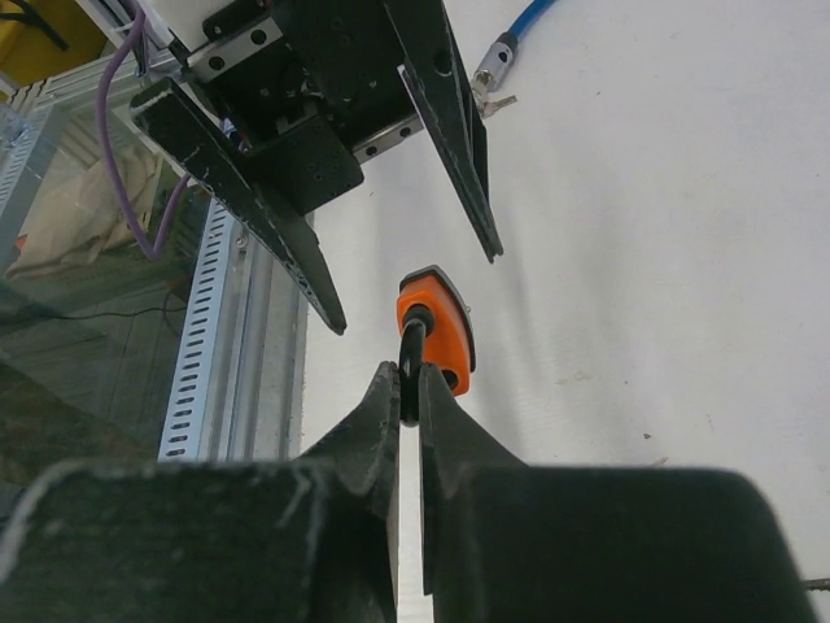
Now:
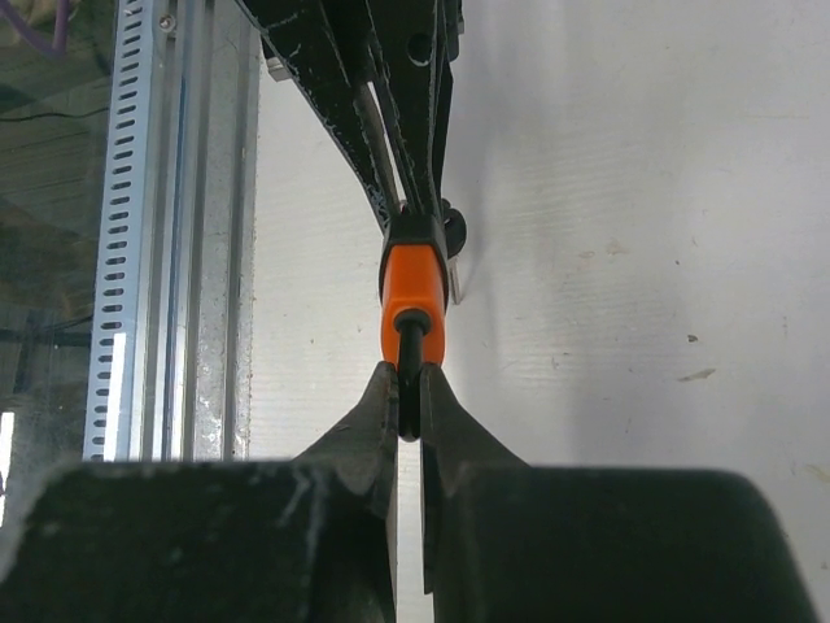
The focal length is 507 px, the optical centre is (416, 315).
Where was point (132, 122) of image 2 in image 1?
[207, 308]
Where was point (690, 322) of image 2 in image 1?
[643, 424]
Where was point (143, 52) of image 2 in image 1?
[220, 261]
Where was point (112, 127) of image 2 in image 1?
[190, 311]
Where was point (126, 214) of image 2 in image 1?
[195, 376]
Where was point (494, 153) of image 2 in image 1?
[486, 317]
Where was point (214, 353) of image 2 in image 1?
hidden
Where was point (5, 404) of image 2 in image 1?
hidden
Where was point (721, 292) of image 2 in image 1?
[661, 401]
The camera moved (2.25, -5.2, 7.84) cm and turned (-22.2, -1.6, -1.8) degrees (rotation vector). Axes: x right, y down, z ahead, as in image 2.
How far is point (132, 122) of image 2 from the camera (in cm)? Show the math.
Same point in image 1: (207, 308)
Lens distortion: small
With the camera's turn undone = (207, 308) rotated by (22.2, 1.6, 1.8) degrees = (210, 94)
Shift in x = 210 − 132 = 78 px
Pixels from centre = 210 − 416 = -206 px
Depth = (focal length × move right − pixels from centre × move ahead) / shift = (507 × 2.25 − (-206) × 7.84) / 78 = (1140.75 − (-1615.04)) / 78 = 2755.79 / 78 = 35.3 cm
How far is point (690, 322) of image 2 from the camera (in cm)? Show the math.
Same point in image 1: (643, 424)
Lens distortion: small
With the camera's turn undone = (643, 424) rotated by (22.2, 1.6, 1.8) degrees = (658, 233)
Shift in y = 233 − 322 = -89 px
Pixels from centre = 233 − 315 = -82 px
Depth = (focal length × move down − pixels from centre × move ahead) / shift = (507 × (-5.2) − (-82) × 7.84) / (-89) = (-2636.4 − (-642.88)) / (-89) = -1993.52 / (-89) = 22.4 cm
